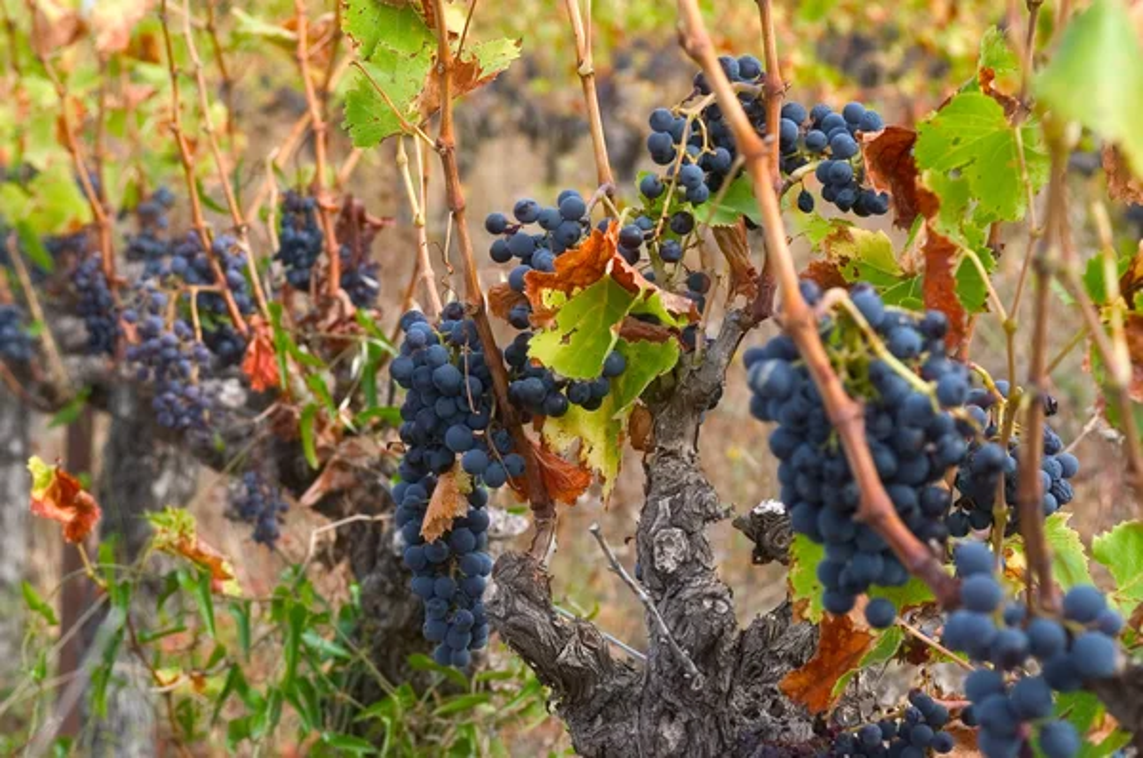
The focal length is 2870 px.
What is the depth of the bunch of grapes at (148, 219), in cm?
318.0
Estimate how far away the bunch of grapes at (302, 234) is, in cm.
228.6
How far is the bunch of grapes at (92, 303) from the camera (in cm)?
306.4
